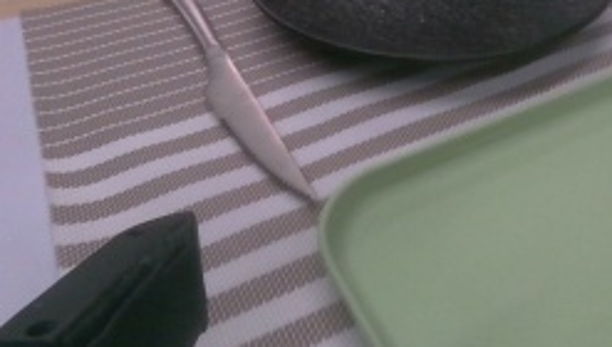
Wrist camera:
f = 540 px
What's the camera depth reading for the tray at 553,211?
Answer: About 19.5 centimeters from the camera.
distance from camera to the striped placemat at 110,152?
Answer: The striped placemat at 110,152 sits about 25.2 centimeters away.
Depth comparison between the point at 474,117 and the point at 514,340: which is farther?
Answer: the point at 474,117
Can you tell how much farther the camera is from the point at 115,95 than from the point at 489,283?
Answer: Around 10.6 centimeters deeper.
Give me the range from the camera to the point at 276,316.
Answer: 18.3 centimeters from the camera.
